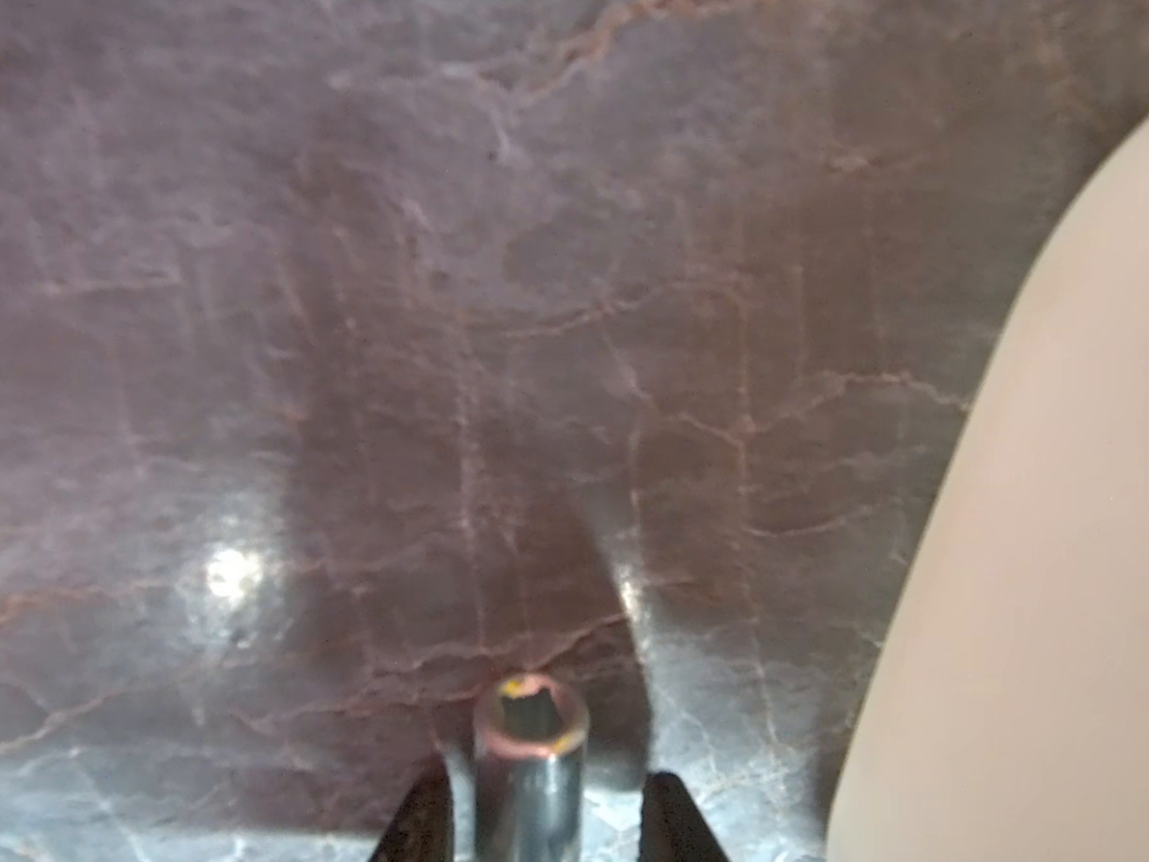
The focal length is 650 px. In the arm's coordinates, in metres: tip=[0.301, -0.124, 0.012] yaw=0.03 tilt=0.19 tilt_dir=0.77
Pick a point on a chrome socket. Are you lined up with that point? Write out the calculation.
Chrome socket: pixel (529, 828)
Spot straight below the gripper: (545, 807)
Offset right in the image ≈ -0.003 m
Offset up in the image ≈ 0.001 m
Image right, in the arm's axes = (cos(yaw), sin(yaw)) = (cos(0.03), sin(0.03)) = (1.000, 0.030)
Image up, in the arm's axes = (-sin(yaw), cos(yaw)) = (-0.030, 1.000)
Move = offset right * image right + offset up * image up = -0.003 * (1.000, 0.030) + 0.001 * (-0.030, 1.000) = (-0.003, 0.001) m
Goal = tip + move = (0.301, -0.124) + (-0.003, 0.001) = (0.298, -0.123) m
Length of the move = sqrt((-0.003)^2 + 0.001^2) = 0.003 m
Lined up (within 0.02 m)? 0.003 < 0.02, so yes
